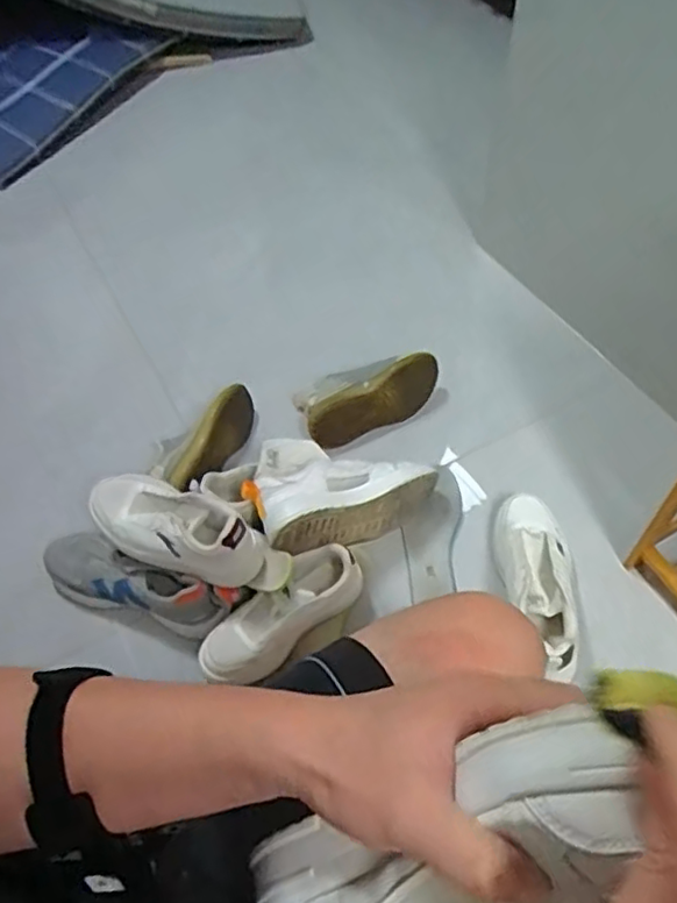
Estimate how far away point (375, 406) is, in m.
1.14
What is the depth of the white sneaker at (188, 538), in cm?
92.3
